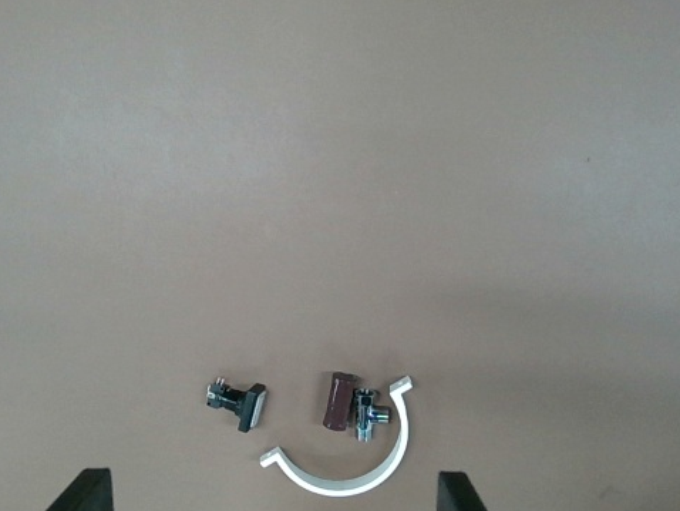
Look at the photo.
### Quick one: depth of pixel (155, 171)? Reply in plain English.
Somewhere near 0.615 m.

### From the viewpoint of this shot, is pixel (460, 100) under 0.3 m away?
no

### Please tell me the depth of pixel (451, 33) as seen from the camera. Reply in plain English.
Depth: 0.599 m.

### From the camera, how far is pixel (376, 469)? Reply in plain English.
I'd estimate 0.637 m.

